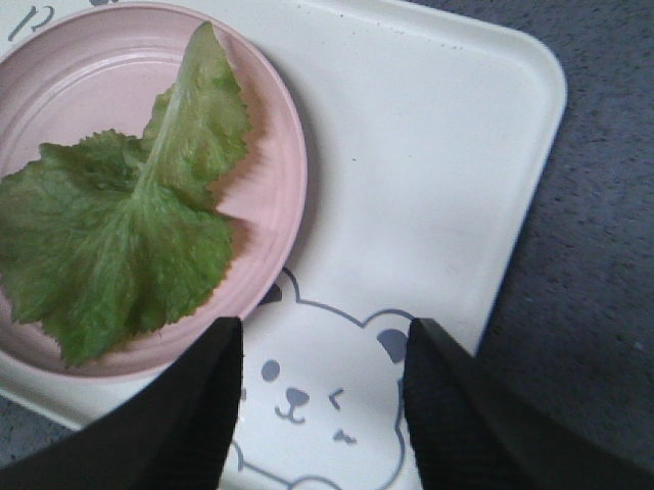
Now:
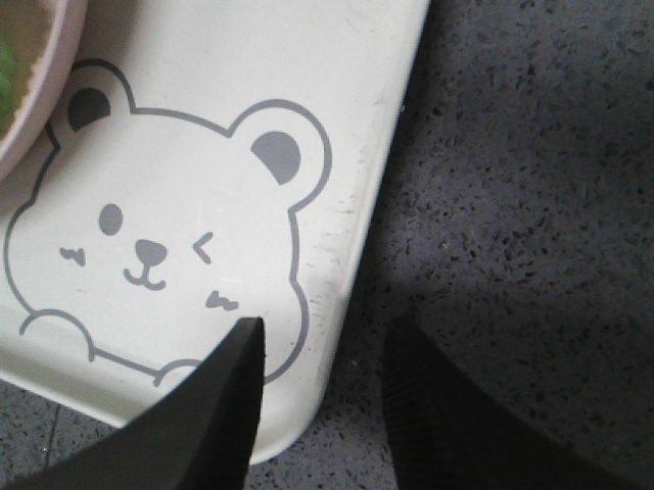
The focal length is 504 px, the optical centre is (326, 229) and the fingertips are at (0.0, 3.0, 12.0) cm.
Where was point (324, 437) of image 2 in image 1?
out of view
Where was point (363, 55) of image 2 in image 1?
[455, 292]
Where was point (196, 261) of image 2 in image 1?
[330, 407]
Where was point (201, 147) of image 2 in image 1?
[342, 331]
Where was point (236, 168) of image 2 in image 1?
[365, 348]
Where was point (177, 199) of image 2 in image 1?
[321, 363]
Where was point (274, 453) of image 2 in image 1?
out of view
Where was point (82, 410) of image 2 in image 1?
out of view
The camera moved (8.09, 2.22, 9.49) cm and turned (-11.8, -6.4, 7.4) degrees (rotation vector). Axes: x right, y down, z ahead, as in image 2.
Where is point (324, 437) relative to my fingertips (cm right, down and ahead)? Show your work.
Same point in image 1: out of view, so can't triangulate
Depth by eye ~ 15.5 cm
Right of the camera = (x - centre x) * depth / focal length = (324 - 326) * 15.5 / 504 = -0.1 cm
Down from the camera = (y - centre y) * depth / focal length = (437 - 229) * 15.5 / 504 = 6.4 cm
From the fingertips = (right, down, depth) - fingertips = (-0.1, 6.4, 15.5) - (0.0, 3.0, 12.0) = (-0.1, 3.4, 3.5) cm
If I closed now, would that point be between the fingertips? no
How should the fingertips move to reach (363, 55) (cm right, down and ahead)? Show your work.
Same point in image 1: (455, 292)
Lens distortion: small
With the camera's turn undone = (455, 292) rotated by (11.8, 6.4, -7.4) degrees = (517, 167)
Disparity in x = 517 - 363 = 154 px
Pixels from centre = 517 - 326 = 191 px
Depth = (focal length * move right - pixels from centre * move ahead) / disparity = (504 * 8.09 - 191 * 9.49) / 154 = (4077.36 - 1812.59) / 154 = 2264.77 / 154 = 14.7 cm
Right of the camera = (x - centre x) * depth / focal length = (363 - 326) * 14.7 / 504 = 1.1 cm
Down from the camera = (y - centre y) * depth / focal length = (55 - 229) * 14.7 / 504 = -5.1 cm
From the fingertips = (right, down, depth) - fingertips = (1.1, -5.1, 14.7) - (0.0, 3.0, 12.0) = (1.1, -8.1, 2.7) cm
If I closed now, would that point be between the fingertips? no
